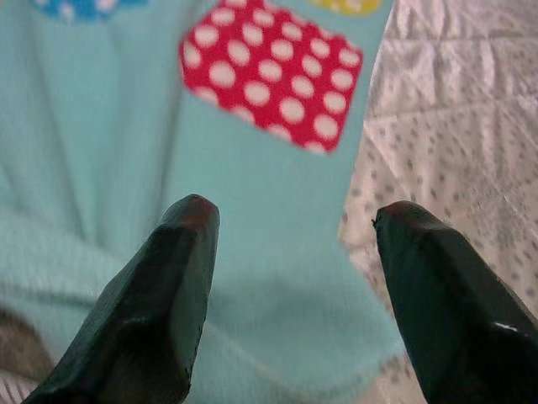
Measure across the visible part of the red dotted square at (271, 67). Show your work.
Real size ≈ 13.9 cm
Endpoints: (192, 29), (348, 105)
Apparent size = √((348 − 192)² + (105 − 29)²) = 174 px
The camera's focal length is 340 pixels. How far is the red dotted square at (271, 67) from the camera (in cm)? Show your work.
Depth = focal length × real size ÷ apparent size = 340 × 13.9 ÷ 174 = 27.2 cm
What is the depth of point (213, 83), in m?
0.247
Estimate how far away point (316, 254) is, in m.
0.208
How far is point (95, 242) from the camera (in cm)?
15.7
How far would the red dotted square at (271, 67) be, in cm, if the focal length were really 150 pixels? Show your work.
Depth = focal length × real size ÷ apparent size = 150 × 13.9 ÷ 174 = 12.0 cm
